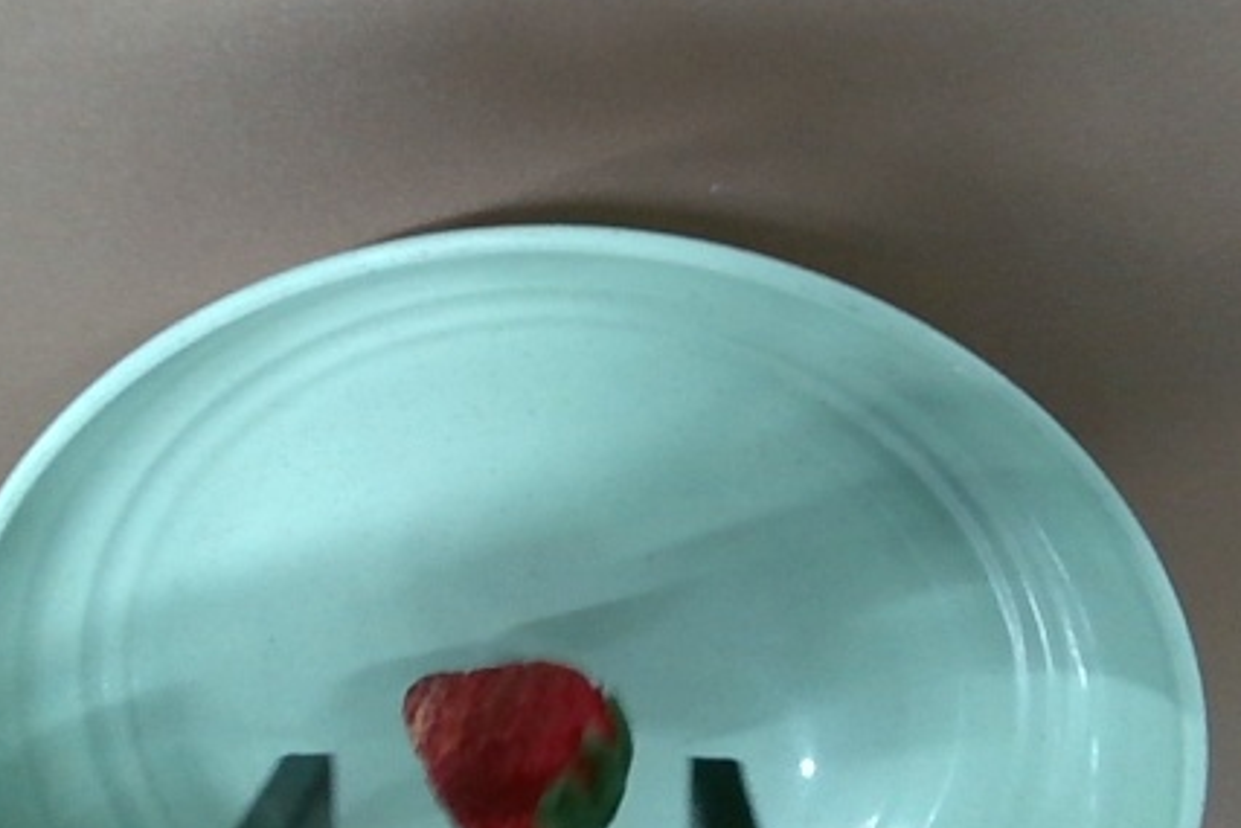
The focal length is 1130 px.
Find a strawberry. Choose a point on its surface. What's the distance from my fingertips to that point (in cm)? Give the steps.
Where the fingertips would meet: pixel (508, 816), depth ≈ 16.4 cm
Strawberry: pixel (521, 742), depth ≈ 16.4 cm
Ahead = object depth - fingertip depth = 16.4 - 16.4 = 0.0 cm
Right of the fingertips ≈ 0.2 cm
Down from the fingertips ≈ -1.1 cm
Total distance = sqrt(ahead^2 + right^2 + down^2) = sqrt(0.0^2 + 0.2^2 + (-1.1)^2) = 1.1 cm
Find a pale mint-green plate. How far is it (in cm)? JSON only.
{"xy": [675, 466], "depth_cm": 17.6}
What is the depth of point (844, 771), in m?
0.197
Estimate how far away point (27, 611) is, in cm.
17.4
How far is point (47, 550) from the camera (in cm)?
17.0
